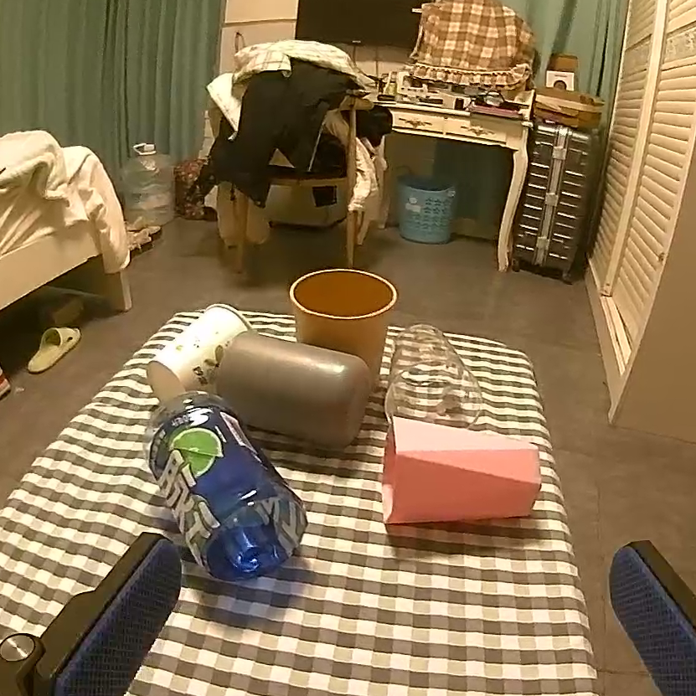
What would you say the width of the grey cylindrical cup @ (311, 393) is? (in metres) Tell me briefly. The span of the grey cylindrical cup @ (311, 393) from edge to edge is 0.067 metres.
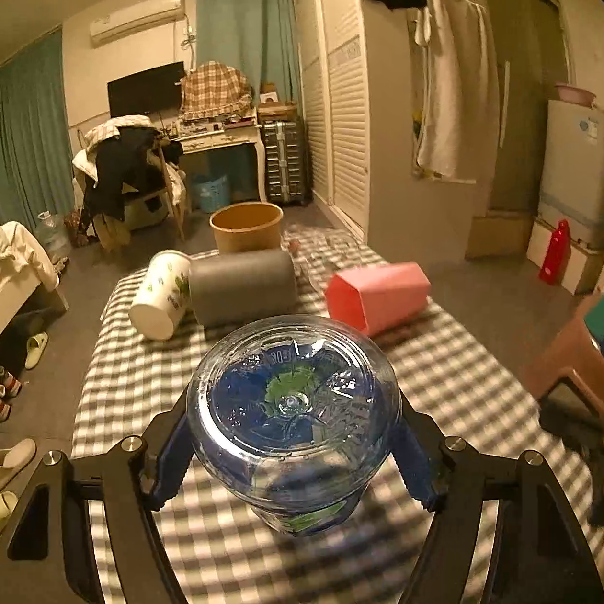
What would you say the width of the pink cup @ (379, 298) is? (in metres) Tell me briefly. The span of the pink cup @ (379, 298) from edge to edge is 0.061 metres.
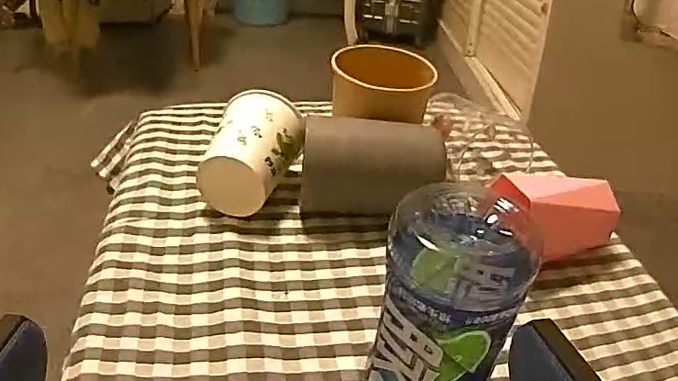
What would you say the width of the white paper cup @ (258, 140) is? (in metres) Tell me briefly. The span of the white paper cup @ (258, 140) from edge to edge is 0.057 metres.
